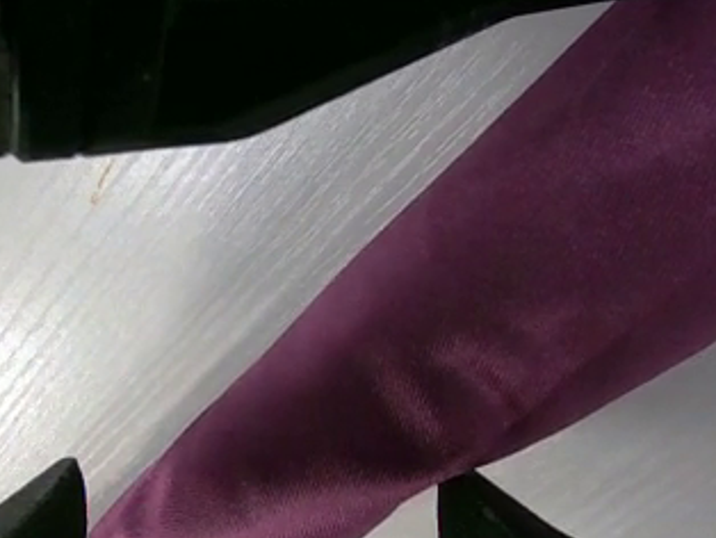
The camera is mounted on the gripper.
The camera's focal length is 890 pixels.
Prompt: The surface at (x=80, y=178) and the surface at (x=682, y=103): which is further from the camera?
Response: the surface at (x=80, y=178)

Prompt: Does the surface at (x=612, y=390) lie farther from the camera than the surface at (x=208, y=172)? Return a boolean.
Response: false

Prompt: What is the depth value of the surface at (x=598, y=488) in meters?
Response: about 0.168 metres

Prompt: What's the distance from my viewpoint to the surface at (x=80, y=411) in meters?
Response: about 0.199 metres

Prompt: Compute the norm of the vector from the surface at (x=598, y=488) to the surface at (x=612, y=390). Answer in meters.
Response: about 0.044 metres

